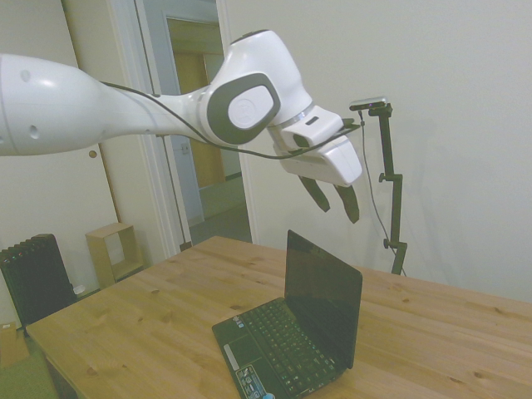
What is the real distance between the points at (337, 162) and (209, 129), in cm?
18.9
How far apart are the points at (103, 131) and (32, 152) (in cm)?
8.1
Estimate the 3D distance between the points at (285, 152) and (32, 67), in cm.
39.0
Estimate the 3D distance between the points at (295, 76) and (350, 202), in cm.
22.4
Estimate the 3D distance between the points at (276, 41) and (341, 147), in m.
0.177
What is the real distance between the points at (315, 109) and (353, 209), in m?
0.185
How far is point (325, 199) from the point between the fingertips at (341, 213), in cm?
4.6
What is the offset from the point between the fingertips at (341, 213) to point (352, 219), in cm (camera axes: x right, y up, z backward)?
0.8, -1.0, 4.7
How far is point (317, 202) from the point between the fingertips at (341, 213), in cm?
5.2
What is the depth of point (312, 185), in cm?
63.1
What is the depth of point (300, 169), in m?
0.595
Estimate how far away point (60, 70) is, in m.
0.354
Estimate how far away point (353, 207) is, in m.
0.566
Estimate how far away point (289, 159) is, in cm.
60.6
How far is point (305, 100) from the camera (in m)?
0.499
